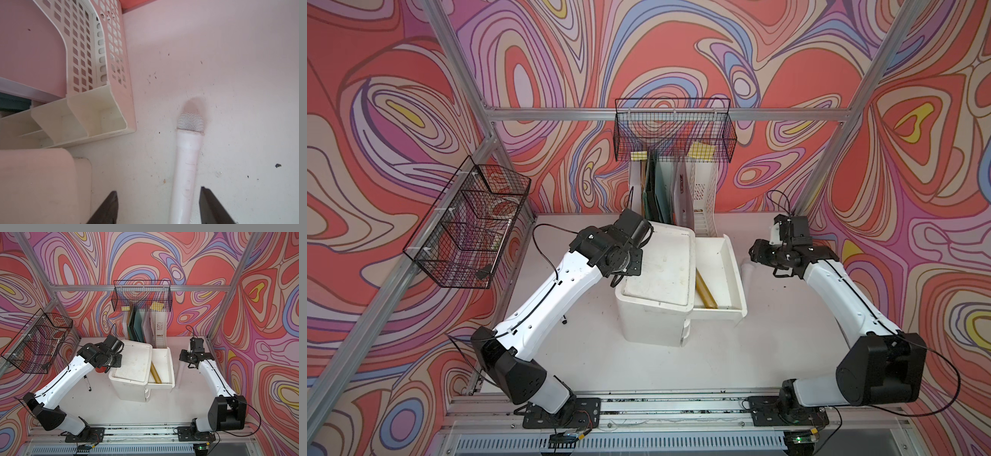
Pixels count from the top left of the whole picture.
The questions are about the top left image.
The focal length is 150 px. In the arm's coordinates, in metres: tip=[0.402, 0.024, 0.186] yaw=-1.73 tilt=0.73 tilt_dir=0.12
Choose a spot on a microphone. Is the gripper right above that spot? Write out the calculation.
Microphone: at (186, 166)
Where the gripper would land: (181, 172)
Gap right in the picture ≈ 0.008 m
Gap up in the picture ≈ 0.008 m
Picture right, in the arm's axes = (cos(yaw), sin(yaw)) = (cos(-1.73), sin(-1.73)) = (-0.159, -0.987)
Picture up, in the arm's axes = (-sin(yaw), cos(yaw)) = (0.987, -0.159)
Move = gap right · picture right + gap up · picture up = 0.008 · (-0.159, -0.987) + 0.008 · (0.987, -0.159) = (0.007, -0.009) m
New position = tip + move = (0.402, 0.024) + (0.007, -0.009) = (0.409, 0.015) m
Distance to move = √(0.007² + (-0.009)²) = 0.011 m
Lined up (within 0.02 m)? 0.011 < 0.02, so yes
